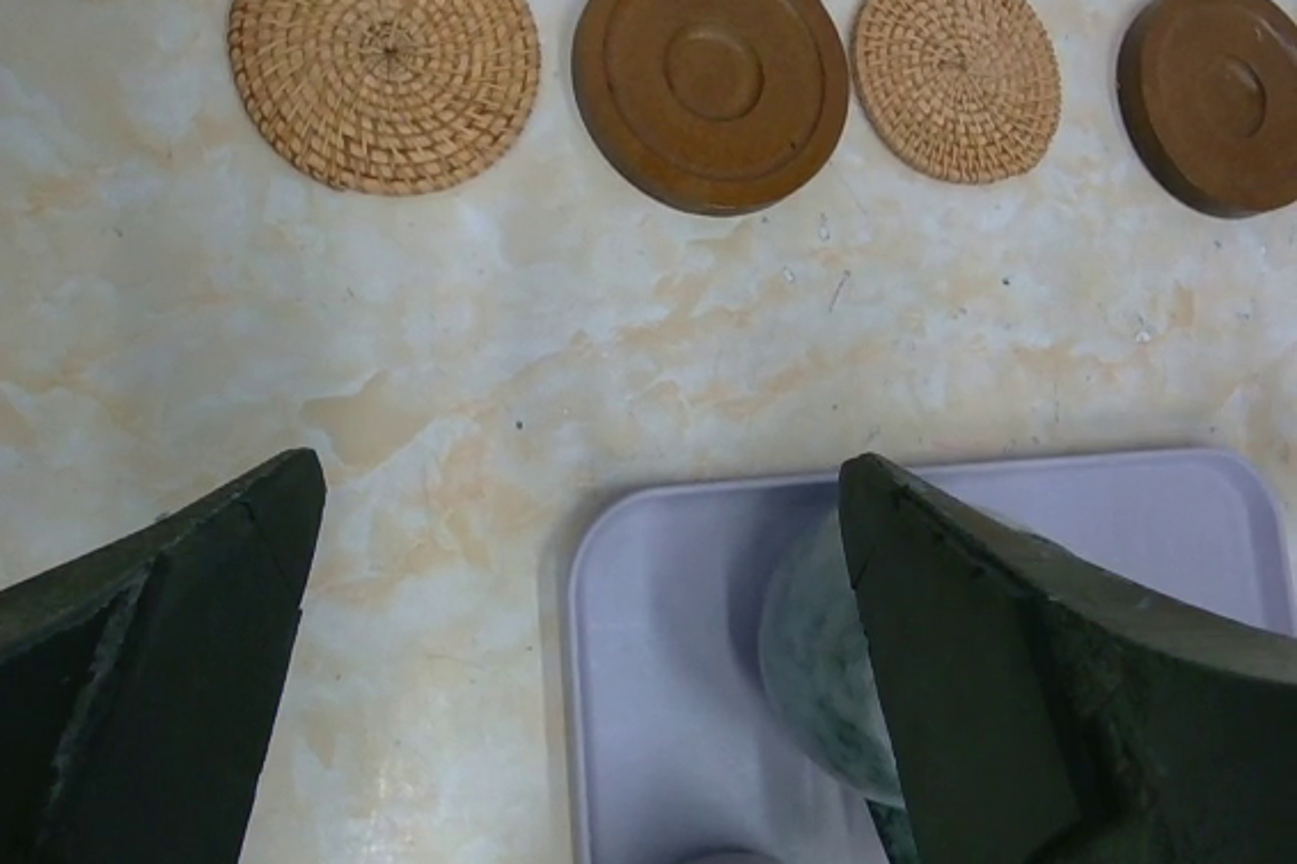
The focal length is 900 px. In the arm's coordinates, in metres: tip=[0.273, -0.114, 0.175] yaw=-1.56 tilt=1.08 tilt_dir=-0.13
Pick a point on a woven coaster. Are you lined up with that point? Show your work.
Woven coaster: pixel (383, 37)
Where the gripper would land, going straight down: (473, 506)
Gap right in the image ~ -0.036 m
Gap up in the image ~ 0.160 m
Image right, in the arm's axes = (cos(yaw), sin(yaw)) = (cos(-1.56), sin(-1.56)) = (0.011, -1.000)
Image up, in the arm's axes = (-sin(yaw), cos(yaw)) = (1.000, 0.011)
Move = gap right * image right + gap up * image up = -0.036 * (0.011, -1.000) + 0.160 * (1.000, 0.011) = (0.160, 0.038) m
New position = tip + move = (0.273, -0.114) + (0.160, 0.038) = (0.433, -0.076) m
Distance to move = sqrt(0.160**2 + 0.038**2) = 0.164 m
Lined up (within 0.02 m)? 0.164 >= 0.02, so no
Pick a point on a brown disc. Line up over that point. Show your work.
Brown disc: pixel (709, 51)
Where the gripper would land, going straight down: (473, 506)
Gap right in the image ~ 0.085 m
Gap up in the image ~ 0.169 m
Image right, in the arm's axes = (cos(yaw), sin(yaw)) = (cos(-1.56), sin(-1.56)) = (0.011, -1.000)
Image up, in the arm's axes = (-sin(yaw), cos(yaw)) = (1.000, 0.011)
Move = gap right * image right + gap up * image up = 0.085 * (0.011, -1.000) + 0.169 * (1.000, 0.011) = (0.170, -0.083) m
New position = tip + move = (0.273, -0.114) + (0.170, -0.083) = (0.443, -0.197) m
Distance to move = sqrt(0.170**2 + (-0.083)**2) = 0.189 m
Lined up before moving (within 0.02 m)? 0.189 >= 0.02, so no
